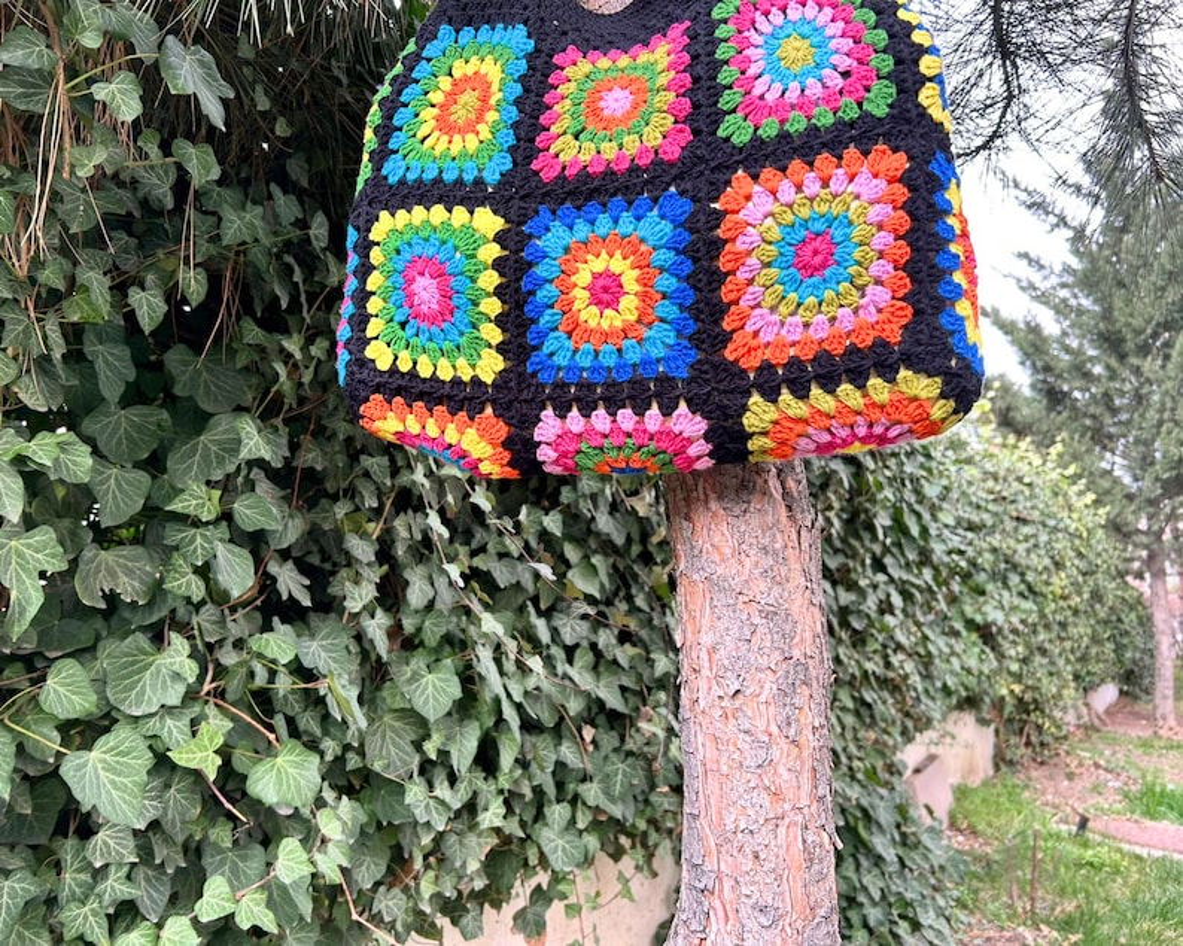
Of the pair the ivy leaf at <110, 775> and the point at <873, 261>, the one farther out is the ivy leaf at <110, 775>.
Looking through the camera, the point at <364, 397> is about 32.0 inches away.
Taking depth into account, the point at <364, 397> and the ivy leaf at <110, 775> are 13.6 inches apart.
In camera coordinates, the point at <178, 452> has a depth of 35.6 inches.
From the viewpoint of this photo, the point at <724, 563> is 34.5 inches away.
